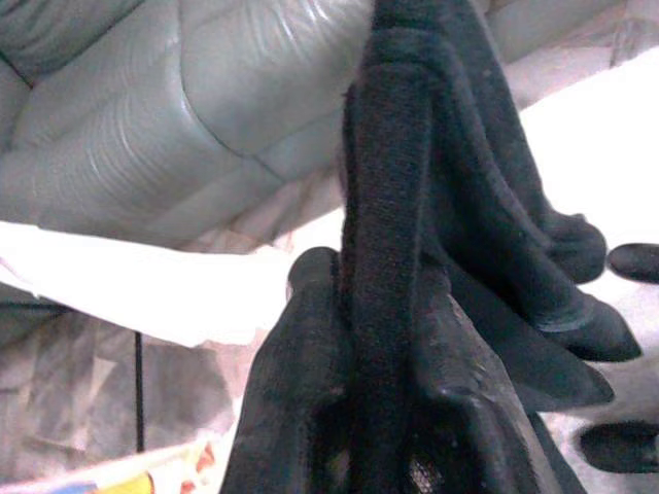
Q1. How much is the distance from pixel [640, 134] to pixel [395, 466], in mm? No need to be exact. Tell me briefly.
A1. Best guess: 944 mm.

Q2. Is pixel [144, 195] nearer the camera than pixel [488, 92], or is it the reverse? Answer in a sentence.
A2. That's pixel [488, 92].

Q3. which is nearer, pixel [395, 466] or pixel [243, 261]
Tell me briefly.
A3. Should be pixel [395, 466].

